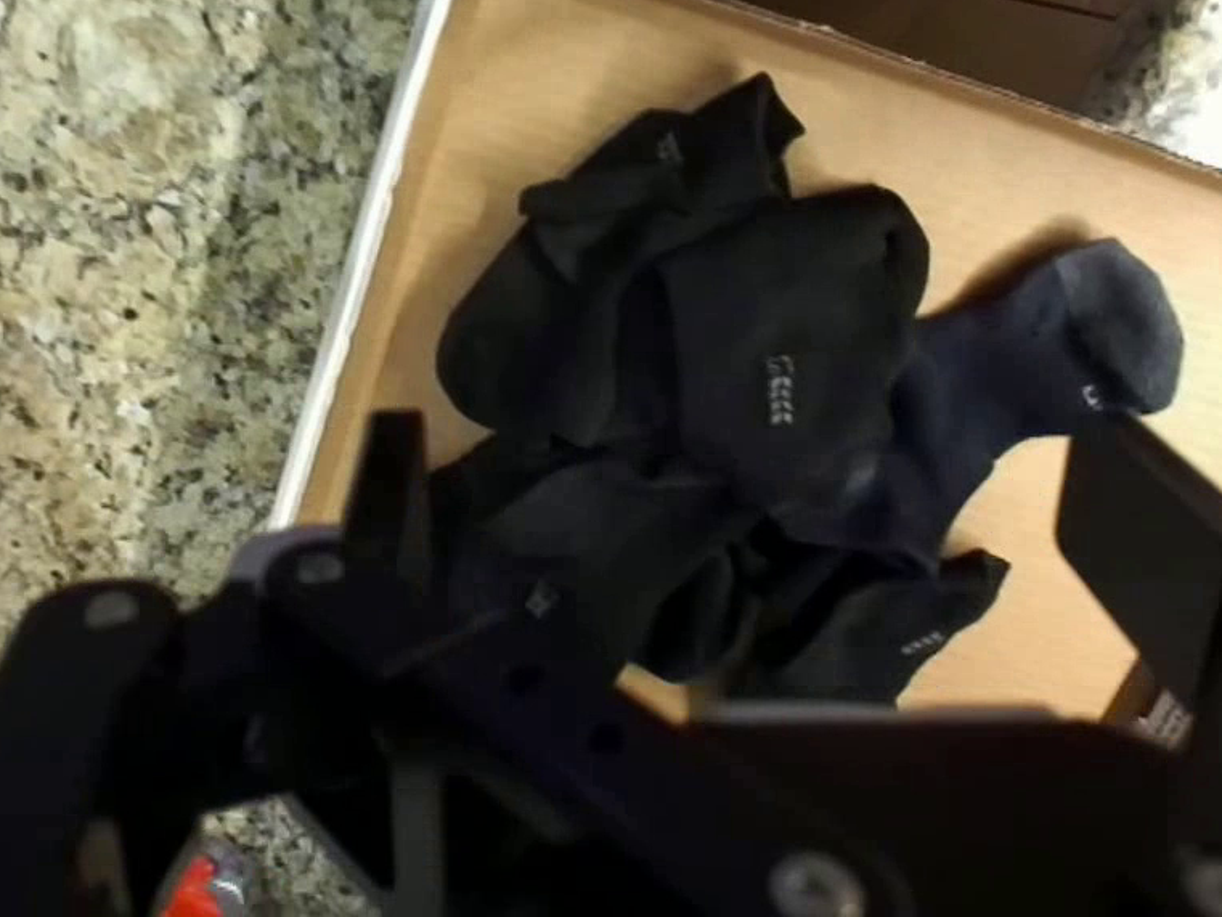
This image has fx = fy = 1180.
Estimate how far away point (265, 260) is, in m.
0.436
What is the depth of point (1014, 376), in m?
0.459
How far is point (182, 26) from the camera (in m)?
0.402
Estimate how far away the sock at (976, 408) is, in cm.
43.8
